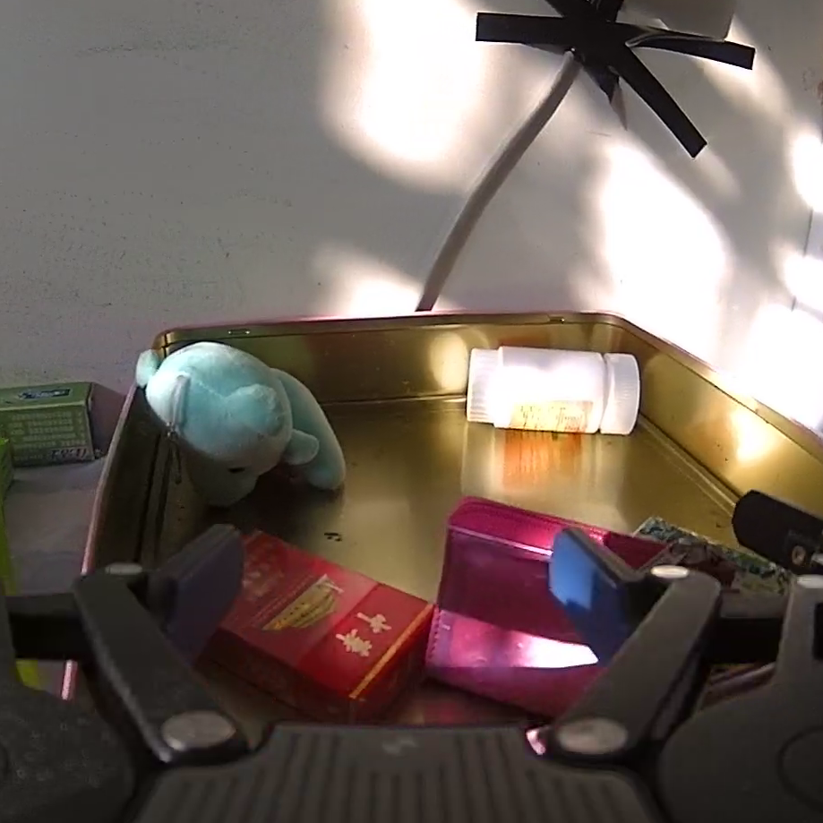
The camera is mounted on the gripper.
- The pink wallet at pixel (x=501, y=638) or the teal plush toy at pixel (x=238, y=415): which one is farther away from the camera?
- the teal plush toy
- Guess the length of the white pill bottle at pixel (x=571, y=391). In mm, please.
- 106 mm
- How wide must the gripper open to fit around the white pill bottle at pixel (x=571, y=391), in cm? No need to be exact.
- 5 cm
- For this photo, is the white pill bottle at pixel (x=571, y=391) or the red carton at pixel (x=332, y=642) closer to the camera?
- the red carton
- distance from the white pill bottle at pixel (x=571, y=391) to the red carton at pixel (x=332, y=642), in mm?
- 232 mm
